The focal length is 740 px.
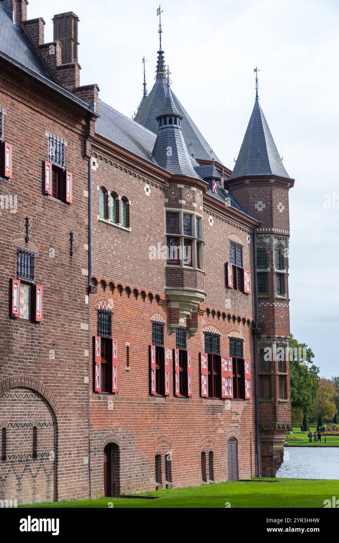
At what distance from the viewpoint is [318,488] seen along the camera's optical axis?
79.8 feet

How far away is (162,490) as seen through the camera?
76.1 feet

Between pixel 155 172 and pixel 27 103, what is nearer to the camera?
pixel 27 103

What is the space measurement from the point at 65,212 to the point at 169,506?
7.99m

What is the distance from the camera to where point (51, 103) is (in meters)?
19.5

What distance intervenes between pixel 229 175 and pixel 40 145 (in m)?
18.8

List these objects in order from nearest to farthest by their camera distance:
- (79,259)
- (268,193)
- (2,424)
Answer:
(2,424) → (79,259) → (268,193)

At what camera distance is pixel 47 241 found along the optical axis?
18.9 m

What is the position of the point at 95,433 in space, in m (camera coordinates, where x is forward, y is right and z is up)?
(20.88, -2.10, -4.57)

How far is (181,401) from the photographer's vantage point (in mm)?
26078

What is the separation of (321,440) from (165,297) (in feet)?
161

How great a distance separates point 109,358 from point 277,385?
41.7ft

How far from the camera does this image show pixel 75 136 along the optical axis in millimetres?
20719

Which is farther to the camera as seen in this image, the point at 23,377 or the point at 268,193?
the point at 268,193

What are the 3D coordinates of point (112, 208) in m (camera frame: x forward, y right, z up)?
(23.03, -1.77, 1.95)

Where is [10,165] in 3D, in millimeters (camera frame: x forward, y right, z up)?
(17719, -3813, 2534)

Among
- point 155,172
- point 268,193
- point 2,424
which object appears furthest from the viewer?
point 268,193

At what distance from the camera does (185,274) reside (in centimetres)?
2577

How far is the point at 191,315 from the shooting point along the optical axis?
26.8 m

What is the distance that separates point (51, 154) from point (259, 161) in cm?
1683

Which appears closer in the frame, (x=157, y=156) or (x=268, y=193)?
(x=157, y=156)

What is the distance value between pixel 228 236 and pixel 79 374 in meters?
13.0

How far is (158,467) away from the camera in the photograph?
80.0 ft
